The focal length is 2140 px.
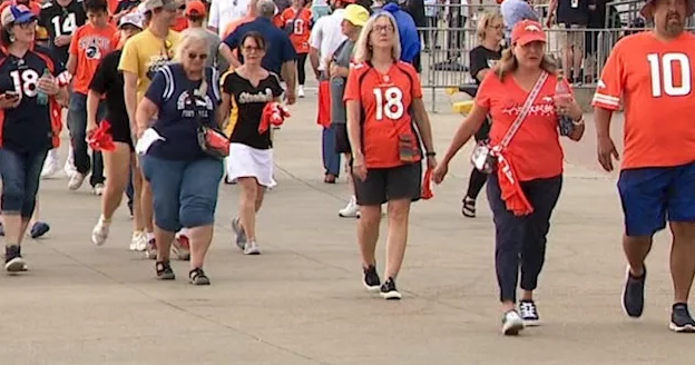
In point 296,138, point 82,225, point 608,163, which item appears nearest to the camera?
point 608,163

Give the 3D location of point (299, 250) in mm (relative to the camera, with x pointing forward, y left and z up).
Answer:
(15599, 353, -498)

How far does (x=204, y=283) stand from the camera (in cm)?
1369

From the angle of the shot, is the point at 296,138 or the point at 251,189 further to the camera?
the point at 296,138

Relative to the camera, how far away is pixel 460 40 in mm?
29471

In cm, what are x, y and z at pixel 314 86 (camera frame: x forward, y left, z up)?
(3200, 49, 144)

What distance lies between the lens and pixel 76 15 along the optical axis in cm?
2085

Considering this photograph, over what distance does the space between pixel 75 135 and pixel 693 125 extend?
8.32 meters

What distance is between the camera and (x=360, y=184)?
42.2ft

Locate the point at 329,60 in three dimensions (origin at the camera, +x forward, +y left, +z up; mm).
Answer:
(19183, 165, 1093)

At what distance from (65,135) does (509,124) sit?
12.2m

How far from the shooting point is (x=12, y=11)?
1455 cm

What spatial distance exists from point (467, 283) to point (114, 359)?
3.68 m

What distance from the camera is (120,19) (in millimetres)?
16828

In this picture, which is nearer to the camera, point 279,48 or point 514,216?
point 514,216

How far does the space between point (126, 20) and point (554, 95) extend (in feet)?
17.3

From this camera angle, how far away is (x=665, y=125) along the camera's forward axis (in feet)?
37.6

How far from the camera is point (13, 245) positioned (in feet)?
46.3

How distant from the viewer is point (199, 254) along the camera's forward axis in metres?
13.6

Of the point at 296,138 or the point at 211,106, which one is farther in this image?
the point at 296,138

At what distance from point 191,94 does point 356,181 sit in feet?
4.15

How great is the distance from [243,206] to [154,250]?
70 centimetres

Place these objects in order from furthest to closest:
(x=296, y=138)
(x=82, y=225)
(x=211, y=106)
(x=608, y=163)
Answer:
(x=296, y=138) → (x=82, y=225) → (x=211, y=106) → (x=608, y=163)
